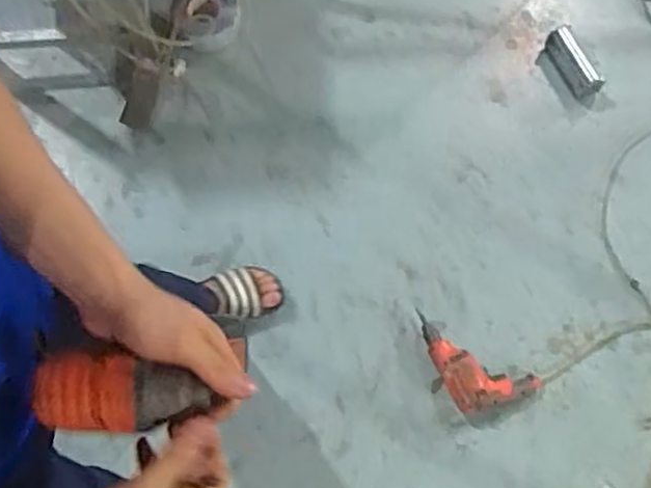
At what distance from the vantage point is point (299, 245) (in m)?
1.537

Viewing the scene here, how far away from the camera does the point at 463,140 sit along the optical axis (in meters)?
1.640

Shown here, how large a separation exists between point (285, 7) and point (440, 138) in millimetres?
520

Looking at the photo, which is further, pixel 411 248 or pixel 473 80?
pixel 473 80

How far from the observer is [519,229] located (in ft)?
5.128

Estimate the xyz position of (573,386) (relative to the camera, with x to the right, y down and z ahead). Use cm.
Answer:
(51.0, 29.3, 147.4)

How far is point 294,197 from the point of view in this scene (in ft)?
5.200

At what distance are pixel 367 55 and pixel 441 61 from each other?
0.591 feet

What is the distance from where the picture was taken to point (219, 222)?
156.5 cm

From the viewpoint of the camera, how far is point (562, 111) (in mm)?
1675

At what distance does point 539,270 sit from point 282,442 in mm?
653

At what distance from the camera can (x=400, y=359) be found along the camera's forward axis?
4.849 ft

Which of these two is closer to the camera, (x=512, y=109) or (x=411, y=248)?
(x=411, y=248)

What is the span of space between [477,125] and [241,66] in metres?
0.582

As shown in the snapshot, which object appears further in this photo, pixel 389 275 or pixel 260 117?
pixel 260 117

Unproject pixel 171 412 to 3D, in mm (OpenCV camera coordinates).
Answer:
(-109, 119, 506)

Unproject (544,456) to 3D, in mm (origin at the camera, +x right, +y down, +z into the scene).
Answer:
(433, 420, 1419)

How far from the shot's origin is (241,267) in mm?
1498

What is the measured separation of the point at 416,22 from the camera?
68.57 inches

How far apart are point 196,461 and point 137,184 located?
1.189 meters

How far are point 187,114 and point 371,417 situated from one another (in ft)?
2.670
